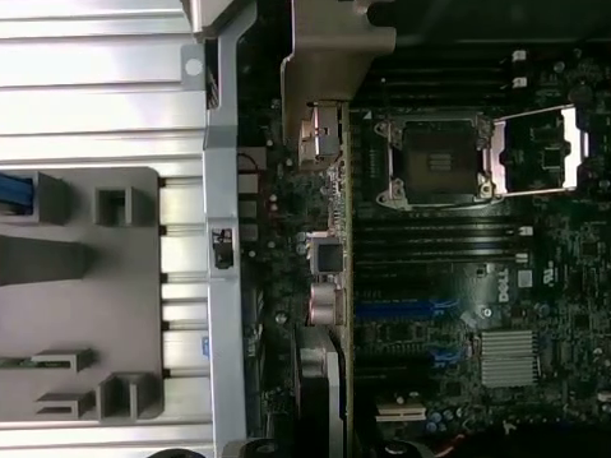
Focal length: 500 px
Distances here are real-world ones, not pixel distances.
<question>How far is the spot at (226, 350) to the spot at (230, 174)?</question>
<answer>87 millimetres</answer>
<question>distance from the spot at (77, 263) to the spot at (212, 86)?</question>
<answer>210 millimetres</answer>
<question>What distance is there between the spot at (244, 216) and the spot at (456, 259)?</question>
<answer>171 millimetres</answer>
